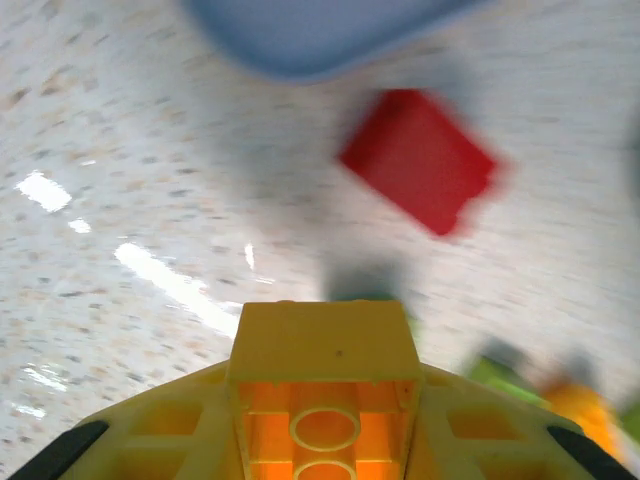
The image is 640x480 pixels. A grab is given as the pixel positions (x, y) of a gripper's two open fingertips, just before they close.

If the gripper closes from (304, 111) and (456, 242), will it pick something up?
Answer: Yes

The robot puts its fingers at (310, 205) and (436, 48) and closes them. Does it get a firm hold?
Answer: Yes

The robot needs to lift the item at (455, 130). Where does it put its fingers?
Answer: [[359, 221], [456, 95]]

